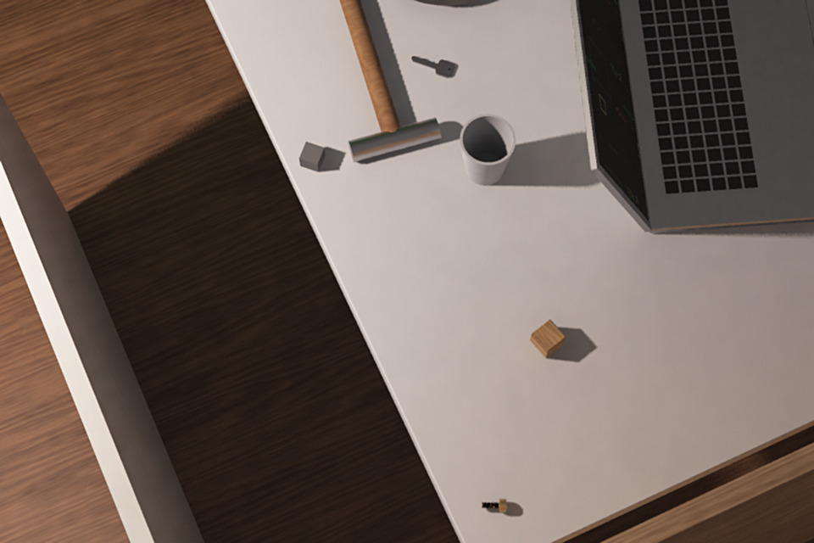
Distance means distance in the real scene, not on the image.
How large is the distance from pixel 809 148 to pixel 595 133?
347 mm

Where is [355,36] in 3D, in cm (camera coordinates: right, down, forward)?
(-6.3, -28.9, 191.7)

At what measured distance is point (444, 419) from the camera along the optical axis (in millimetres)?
1777

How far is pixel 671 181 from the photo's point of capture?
1.861 m

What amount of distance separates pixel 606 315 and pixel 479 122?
0.270 meters

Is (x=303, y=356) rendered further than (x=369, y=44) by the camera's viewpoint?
Yes

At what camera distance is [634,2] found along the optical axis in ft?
6.378

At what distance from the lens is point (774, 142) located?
1879 mm

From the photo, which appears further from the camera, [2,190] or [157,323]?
[157,323]

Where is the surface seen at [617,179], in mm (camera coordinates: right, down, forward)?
(234, -102, 1728)

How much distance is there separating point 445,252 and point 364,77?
9.65 inches

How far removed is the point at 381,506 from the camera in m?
2.356

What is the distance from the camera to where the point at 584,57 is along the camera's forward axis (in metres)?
1.702

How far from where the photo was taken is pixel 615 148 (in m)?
1.748

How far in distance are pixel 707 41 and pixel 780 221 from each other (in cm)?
24.9

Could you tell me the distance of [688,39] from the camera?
192.7 cm

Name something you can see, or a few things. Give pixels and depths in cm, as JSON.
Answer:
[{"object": "cube", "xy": [548, 338], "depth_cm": 177.9}, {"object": "cup", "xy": [487, 148], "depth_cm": 187.6}]

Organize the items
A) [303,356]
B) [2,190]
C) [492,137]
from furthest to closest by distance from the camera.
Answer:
[303,356] > [492,137] > [2,190]
